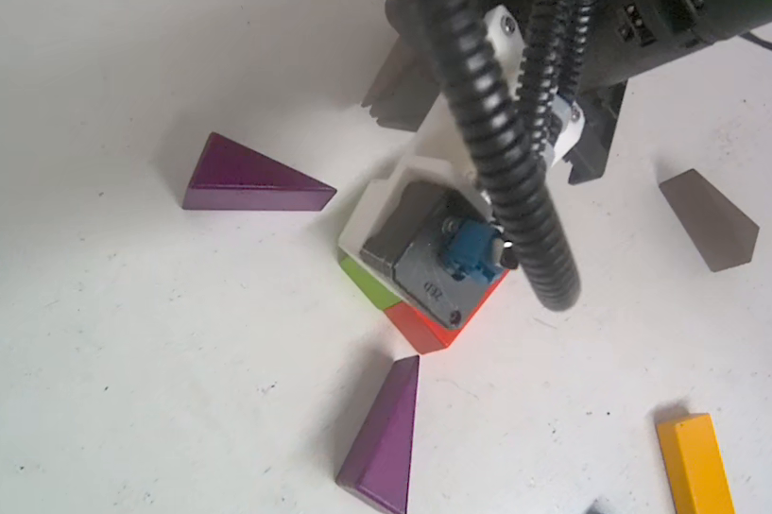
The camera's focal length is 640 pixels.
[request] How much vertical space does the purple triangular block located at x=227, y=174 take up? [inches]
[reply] 1.2
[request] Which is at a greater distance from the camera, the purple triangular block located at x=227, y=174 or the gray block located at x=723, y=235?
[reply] gray block
